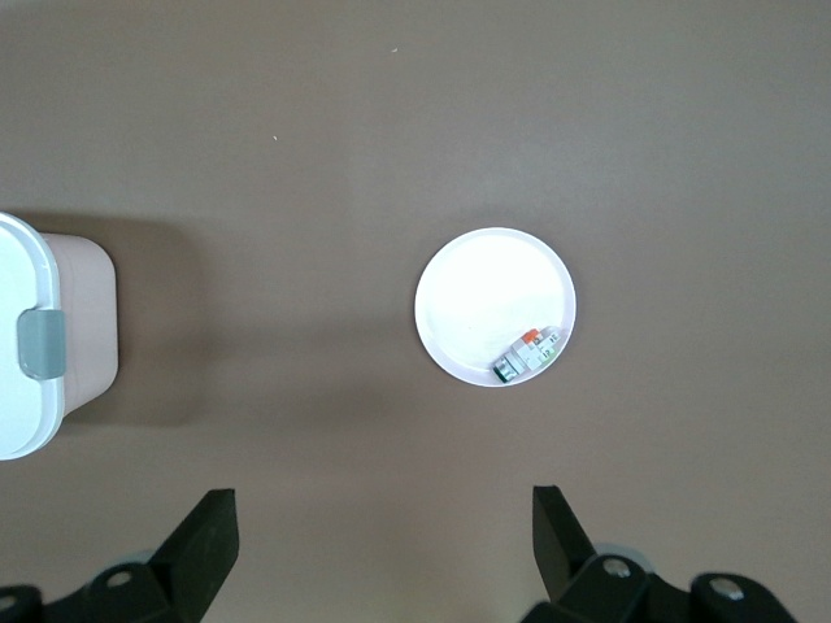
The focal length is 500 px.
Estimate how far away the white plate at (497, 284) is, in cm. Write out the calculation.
Real size ~ 18.6 cm
Edge pixels: (414, 307), (575, 307)
Apparent size = 575 - 414 = 161 px
Depth = focal length * real size / apparent size = 500 * 18.6 / 161 = 57.8 cm
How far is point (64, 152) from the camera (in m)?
0.589
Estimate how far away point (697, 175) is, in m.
0.565
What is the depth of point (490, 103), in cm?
56.3
